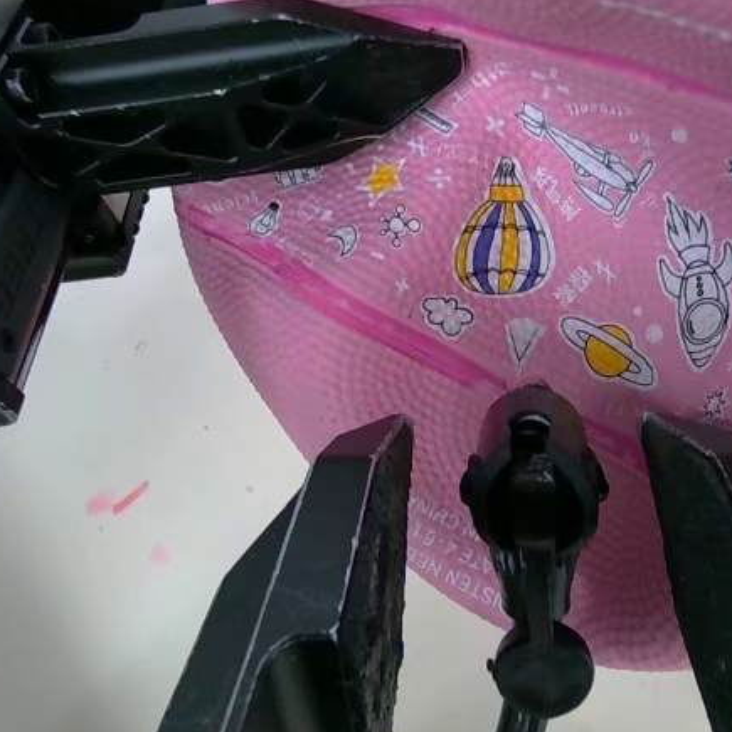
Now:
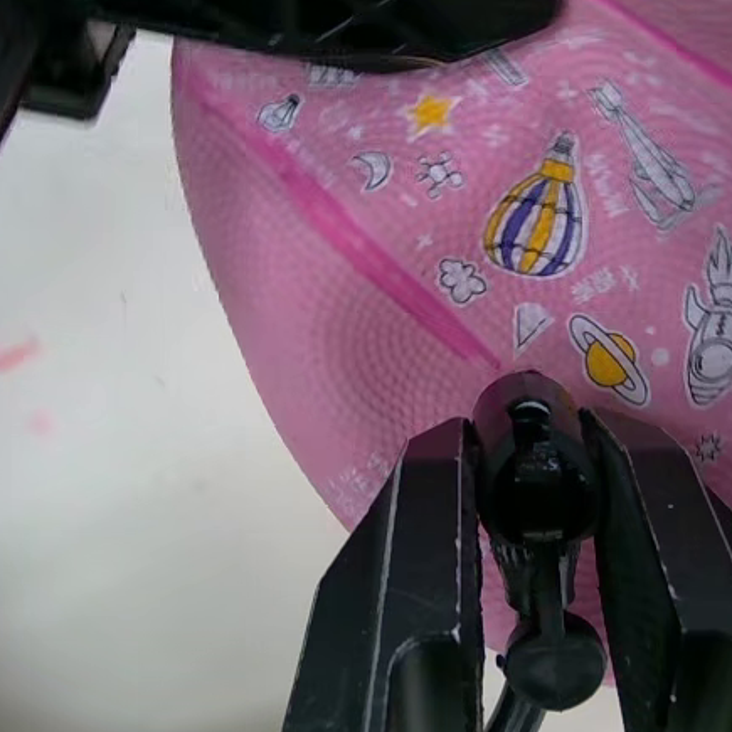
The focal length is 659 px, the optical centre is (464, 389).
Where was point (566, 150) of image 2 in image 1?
[509, 173]
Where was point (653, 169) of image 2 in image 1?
[591, 164]
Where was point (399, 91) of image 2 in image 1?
[355, 170]
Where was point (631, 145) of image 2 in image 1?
[565, 150]
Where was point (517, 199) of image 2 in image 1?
[476, 228]
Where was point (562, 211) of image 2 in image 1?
[523, 227]
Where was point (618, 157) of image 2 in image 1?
[558, 165]
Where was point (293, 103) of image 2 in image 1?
[274, 209]
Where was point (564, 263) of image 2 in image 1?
[540, 274]
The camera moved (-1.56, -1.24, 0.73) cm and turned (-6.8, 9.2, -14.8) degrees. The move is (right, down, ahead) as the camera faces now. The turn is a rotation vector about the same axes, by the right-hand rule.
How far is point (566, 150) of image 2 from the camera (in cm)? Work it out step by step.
In image 1: (509, 173)
Lens distortion: small
Without the rotation = (509, 173) rotated by (6.8, -9.2, 14.8) degrees = (470, 90)
Disparity in x = 470 - 566 = -96 px
Pixels from centre = 470 - 464 = 6 px
Depth = (focal length * move right - pixels from centre * move ahead) / disparity = (659 * (-1.56) - 6 * 0.73) / (-96) = (-1028.04 - 4.38) / (-96) = -1032.42 / (-96) = 10.8 cm
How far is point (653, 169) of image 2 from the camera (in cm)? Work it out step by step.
In image 1: (591, 164)
Lens distortion: small
Without the rotation = (591, 164) rotated by (6.8, -9.2, 14.8) degrees = (552, 108)
Disparity in x = 552 - 653 = -101 px
Pixels from centre = 552 - 464 = 88 px
Depth = (focal length * move right - pixels from centre * move ahead) / disparity = (659 * (-1.56) - 88 * 0.73) / (-101) = (-1028.04 - 64.24) / (-101) = -1092.28 / (-101) = 10.8 cm
